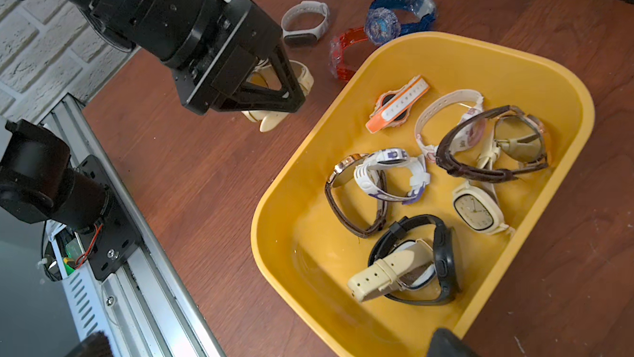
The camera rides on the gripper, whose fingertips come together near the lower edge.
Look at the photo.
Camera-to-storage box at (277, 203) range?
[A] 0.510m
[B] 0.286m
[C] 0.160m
[B]
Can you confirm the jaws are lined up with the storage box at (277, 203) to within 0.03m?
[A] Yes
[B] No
[B]
